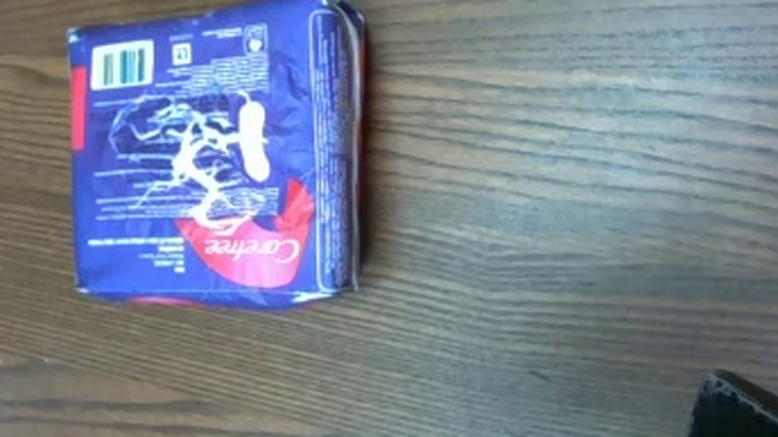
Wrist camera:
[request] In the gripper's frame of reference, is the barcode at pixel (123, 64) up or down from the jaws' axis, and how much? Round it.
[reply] Go 1 inch down.
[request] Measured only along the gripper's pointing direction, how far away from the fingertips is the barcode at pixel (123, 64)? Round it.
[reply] About 9 inches along the axis.
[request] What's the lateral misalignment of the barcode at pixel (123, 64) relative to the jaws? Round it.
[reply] Probably 4 inches to the left.
